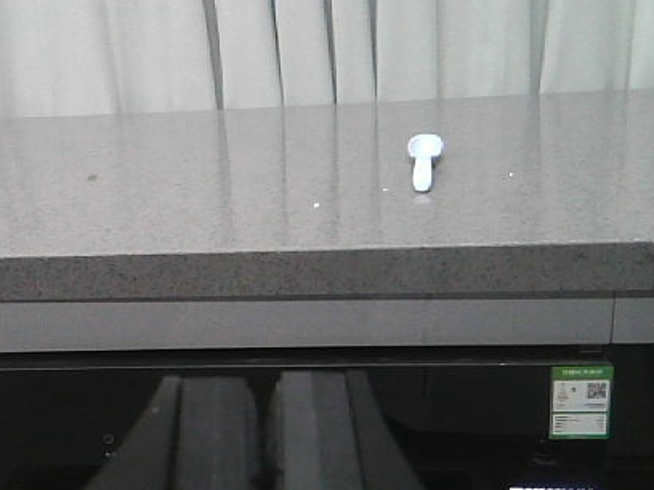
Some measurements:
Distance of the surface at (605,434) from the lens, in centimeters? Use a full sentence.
In this image, the depth of the surface at (605,434) is roughly 65.6cm.
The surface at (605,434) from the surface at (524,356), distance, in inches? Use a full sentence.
The estimated distance from the surface at (524,356) to the surface at (605,434) is 3.7in.
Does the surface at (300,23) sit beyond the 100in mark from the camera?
no
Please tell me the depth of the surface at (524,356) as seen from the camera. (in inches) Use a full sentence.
From where the picture was taken, the surface at (524,356) is about 25.0in away.
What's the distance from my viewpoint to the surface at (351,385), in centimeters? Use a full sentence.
The range from the camera to the surface at (351,385) is 10.9cm.
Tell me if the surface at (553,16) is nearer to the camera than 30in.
no
